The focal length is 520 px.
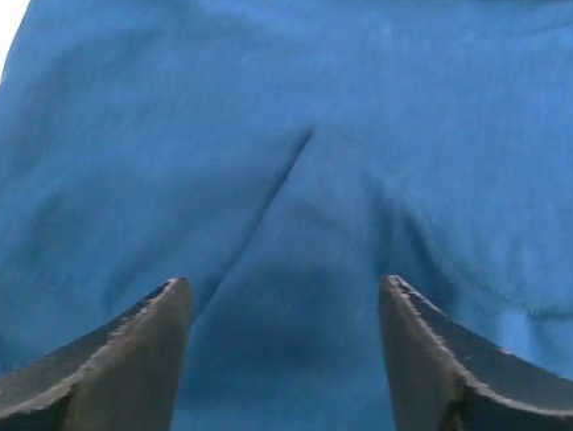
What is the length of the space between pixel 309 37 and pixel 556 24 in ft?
0.305

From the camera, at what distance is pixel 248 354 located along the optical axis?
177mm

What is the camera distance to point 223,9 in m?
0.175

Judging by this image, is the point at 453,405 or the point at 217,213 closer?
the point at 453,405

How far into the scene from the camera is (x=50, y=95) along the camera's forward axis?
169mm

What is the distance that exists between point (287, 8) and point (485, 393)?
0.147 m

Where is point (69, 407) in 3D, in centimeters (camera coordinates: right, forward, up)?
(-3.0, 7.3, -2.7)

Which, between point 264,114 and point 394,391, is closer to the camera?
point 394,391

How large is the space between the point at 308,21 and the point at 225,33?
0.029 metres

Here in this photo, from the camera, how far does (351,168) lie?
0.178 meters

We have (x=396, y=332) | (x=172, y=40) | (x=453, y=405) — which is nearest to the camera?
(x=453, y=405)

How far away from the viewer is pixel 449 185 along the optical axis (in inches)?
7.15

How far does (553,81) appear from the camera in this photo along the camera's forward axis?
183 mm

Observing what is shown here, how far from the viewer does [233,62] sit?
176 millimetres

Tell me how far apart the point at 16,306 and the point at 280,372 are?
0.292ft

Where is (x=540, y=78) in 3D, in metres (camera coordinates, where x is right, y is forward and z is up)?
(0.094, 0.183, 0.050)

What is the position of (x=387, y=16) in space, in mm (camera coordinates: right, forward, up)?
(36, 179, 71)

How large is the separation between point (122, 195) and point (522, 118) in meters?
0.144

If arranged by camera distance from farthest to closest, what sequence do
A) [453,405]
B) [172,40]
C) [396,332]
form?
1. [172,40]
2. [396,332]
3. [453,405]

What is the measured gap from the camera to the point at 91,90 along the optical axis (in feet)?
0.562

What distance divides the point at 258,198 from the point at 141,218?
39mm

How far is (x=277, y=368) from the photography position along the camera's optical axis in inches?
6.97
